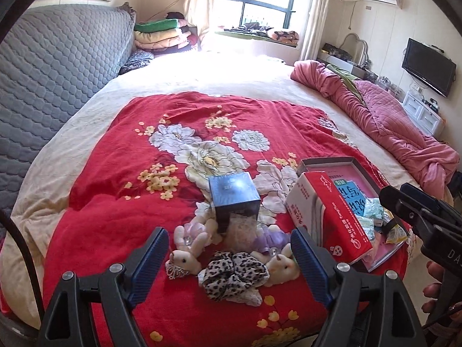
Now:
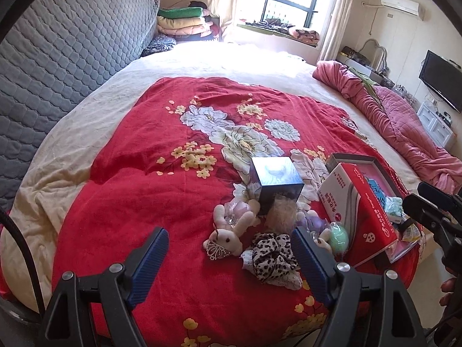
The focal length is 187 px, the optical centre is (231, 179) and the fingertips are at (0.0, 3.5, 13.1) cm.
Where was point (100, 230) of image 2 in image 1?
[78, 254]
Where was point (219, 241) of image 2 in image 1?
[175, 262]
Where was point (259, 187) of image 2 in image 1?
[214, 207]
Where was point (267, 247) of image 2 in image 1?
[216, 268]
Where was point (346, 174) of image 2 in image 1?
[310, 184]
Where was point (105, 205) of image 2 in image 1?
[80, 231]
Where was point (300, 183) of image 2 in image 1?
[257, 199]
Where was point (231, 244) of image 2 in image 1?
[187, 264]
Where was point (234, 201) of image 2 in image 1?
[192, 221]
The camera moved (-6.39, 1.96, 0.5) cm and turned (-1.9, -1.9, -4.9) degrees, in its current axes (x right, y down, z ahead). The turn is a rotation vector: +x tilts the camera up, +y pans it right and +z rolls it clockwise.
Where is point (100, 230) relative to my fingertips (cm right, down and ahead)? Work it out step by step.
Match in image 1: (78, 254)
Lens distortion: too large to triangulate
Depth ≈ 22.4 cm
Right of the camera ≈ -19.8 cm
Down from the camera ≈ 7.8 cm
Offset = (right, down, depth) − fingertips = (-19.8, 7.8, 22.4) − (0.0, 3.5, 13.1) = (-19.8, 4.3, 9.3) cm
If I closed now, would that point be between the fingertips? no
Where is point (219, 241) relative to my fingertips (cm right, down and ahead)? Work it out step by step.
Match in image 1: (175, 262)
Lens distortion: too large to triangulate
Depth ≈ 24.1 cm
Right of the camera ≈ -1.6 cm
Down from the camera ≈ 8.4 cm
Offset = (right, down, depth) − fingertips = (-1.6, 8.4, 24.1) − (0.0, 3.5, 13.1) = (-1.6, 4.9, 11.0) cm
If I closed now, would that point be between the fingertips? no
